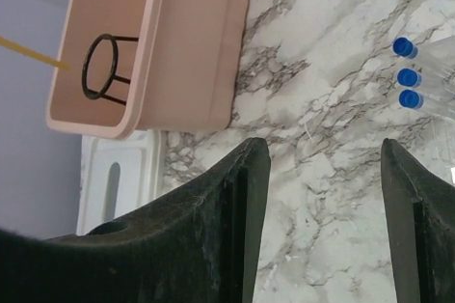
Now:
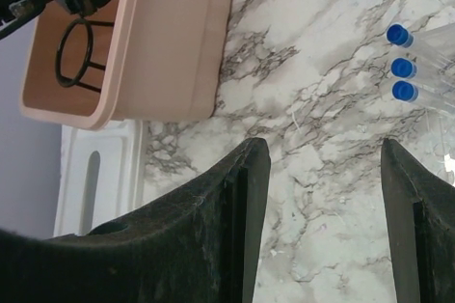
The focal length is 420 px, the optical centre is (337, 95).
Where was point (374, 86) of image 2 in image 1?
[382, 96]
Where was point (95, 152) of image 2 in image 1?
[115, 164]
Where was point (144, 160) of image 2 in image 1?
[162, 171]
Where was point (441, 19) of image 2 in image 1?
[444, 32]
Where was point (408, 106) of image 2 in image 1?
[414, 114]
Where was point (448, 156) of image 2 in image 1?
[454, 161]
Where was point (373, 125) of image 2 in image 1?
[382, 133]
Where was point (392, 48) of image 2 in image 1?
[399, 60]
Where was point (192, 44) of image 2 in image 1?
[208, 59]
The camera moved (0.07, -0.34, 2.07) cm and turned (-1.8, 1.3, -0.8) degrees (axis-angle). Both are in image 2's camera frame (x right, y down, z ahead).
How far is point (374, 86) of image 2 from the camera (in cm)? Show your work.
Match in image 1: (382, 96)
Lens distortion: small
Without the rotation = (382, 96) rotated by (1.8, -1.3, 0.8) degrees = (372, 83)
Parallax in y = 83 - 86 = -3 px, too small to triangulate
Estimated depth ≈ 38.9 cm
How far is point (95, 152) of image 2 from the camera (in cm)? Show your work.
Match in image 1: (115, 164)
Lens distortion: small
Without the rotation = (115, 164) rotated by (1.8, -1.3, 0.8) degrees = (103, 148)
Parallax in x = 103 - 95 = 8 px, too small to triangulate
Estimated depth ≈ 63.1 cm
